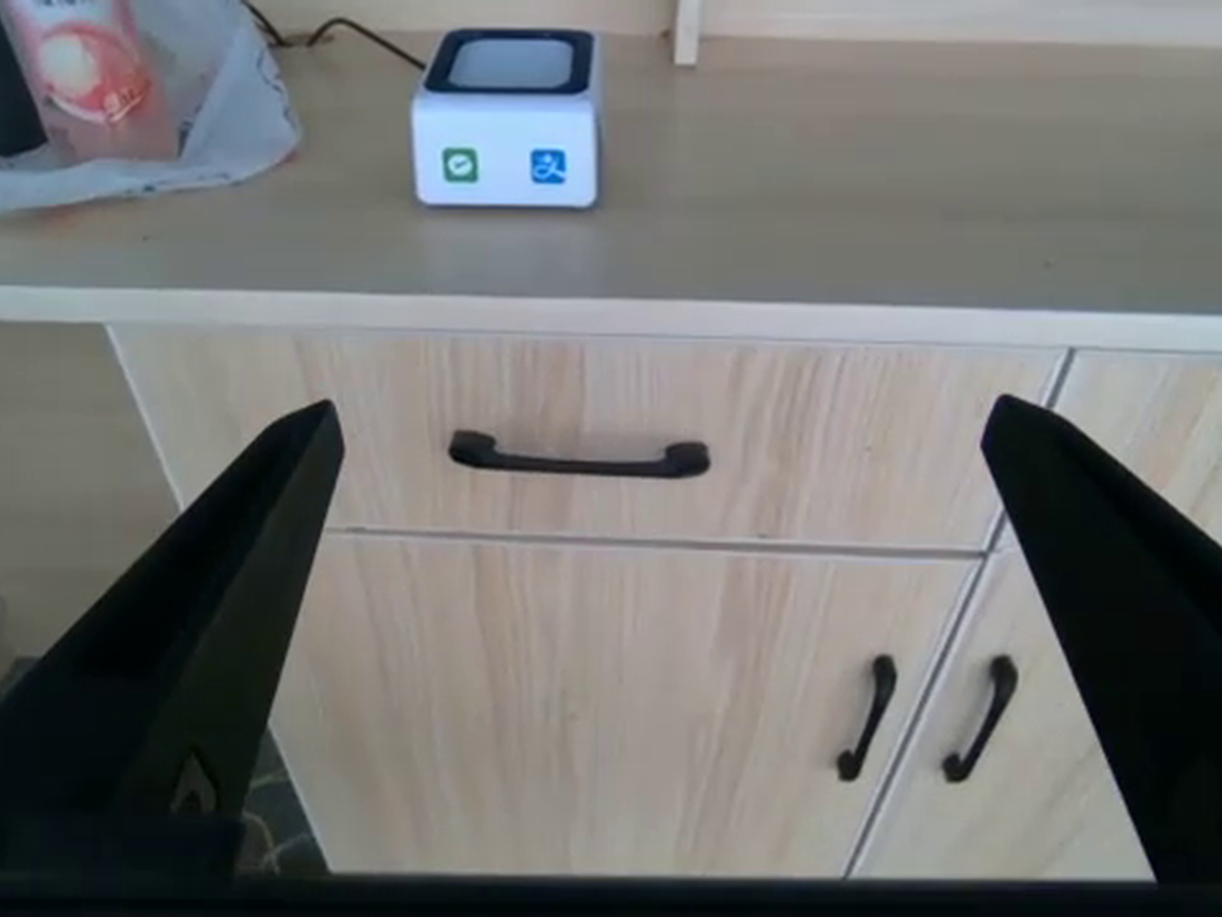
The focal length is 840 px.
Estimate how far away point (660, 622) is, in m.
0.51
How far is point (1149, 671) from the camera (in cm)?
8.6
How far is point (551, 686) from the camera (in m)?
0.56
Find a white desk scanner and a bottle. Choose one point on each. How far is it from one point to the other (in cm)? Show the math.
White desk scanner: at (505, 103), depth ≈ 40.6 cm
Bottle: at (92, 80), depth ≈ 42.4 cm
Offset in the image plane ≈ 21.5 cm
Depth offset = 42.4 - 40.6 = 1.8 cm
Distance = √(offset in the image plane² + depth offset²) = √(21.5² + 1.8²) = 21.6 cm
